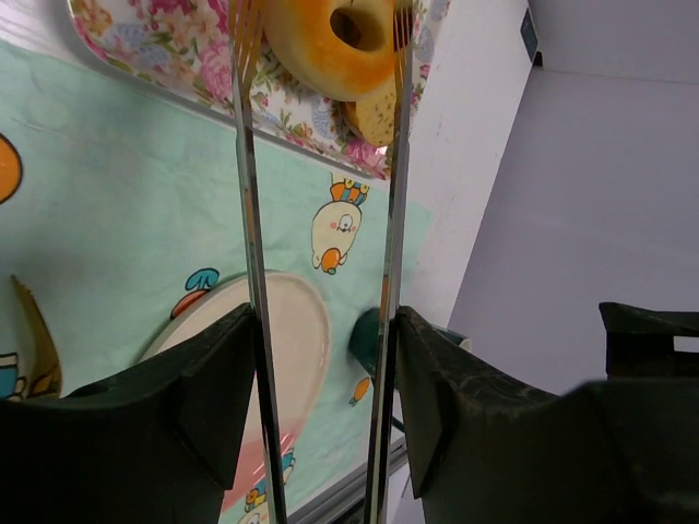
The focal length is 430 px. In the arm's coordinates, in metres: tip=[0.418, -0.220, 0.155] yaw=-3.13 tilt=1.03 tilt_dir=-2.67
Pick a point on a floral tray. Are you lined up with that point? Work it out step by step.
Floral tray: pixel (168, 43)
Where the gripper would land if it went straight down: (114, 229)
Offset right in the picture ≈ 0.047 m
Offset up in the picture ≈ 0.083 m
Picture right, in the arm's axes = (cos(yaw), sin(yaw)) = (cos(-3.13), sin(-3.13)) = (-1.000, -0.012)
Picture up, in the arm's axes = (-sin(yaw), cos(yaw)) = (0.012, -1.000)
Move = offset right · picture right + offset up · picture up = 0.047 · (-1.000, -0.012) + 0.083 · (0.012, -1.000) = (-0.046, -0.084) m
New position = tip + move = (0.418, -0.220) + (-0.046, -0.084) = (0.372, -0.304) m
Length of the move = √((-0.046)² + (-0.084)²) = 0.096 m
Lined up (within 0.02 m)? 0.096 ≥ 0.02, so no
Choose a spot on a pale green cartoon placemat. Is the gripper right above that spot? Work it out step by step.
Pale green cartoon placemat: pixel (120, 215)
Where the gripper would land if it went straight down: (114, 229)
Offset right in the picture ≈ 0.005 m
Offset up in the picture ≈ 0.005 m
Picture right, in the arm's axes = (cos(yaw), sin(yaw)) = (cos(-3.13), sin(-3.13)) = (-1.000, -0.012)
Picture up, in the arm's axes = (-sin(yaw), cos(yaw)) = (0.012, -1.000)
Move = offset right · picture right + offset up · picture up = 0.005 · (-1.000, -0.012) + 0.005 · (0.012, -1.000) = (-0.005, -0.005) m
New position = tip + move = (0.418, -0.220) + (-0.005, -0.005) = (0.413, -0.225) m
Length of the move = √((-0.005)² + (-0.005)²) = 0.007 m
Lined up (within 0.02 m)? 0.007 < 0.02, so yes
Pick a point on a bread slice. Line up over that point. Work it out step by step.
Bread slice: pixel (369, 115)
Where the gripper would land if it went straight down: (114, 229)
Offset right in the picture ≈ 0.189 m
Offset up in the picture ≈ 0.033 m
Picture right, in the arm's axes = (cos(yaw), sin(yaw)) = (cos(-3.13), sin(-3.13)) = (-1.000, -0.012)
Picture up, in the arm's axes = (-sin(yaw), cos(yaw)) = (0.012, -1.000)
Move = offset right · picture right + offset up · picture up = 0.189 · (-1.000, -0.012) + 0.033 · (0.012, -1.000) = (-0.189, -0.035) m
New position = tip + move = (0.418, -0.220) + (-0.189, -0.035) = (0.229, -0.255) m
Length of the move = √((-0.189)² + (-0.035)²) = 0.192 m
Lined up before moving (within 0.02 m)? 0.192 ≥ 0.02, so no
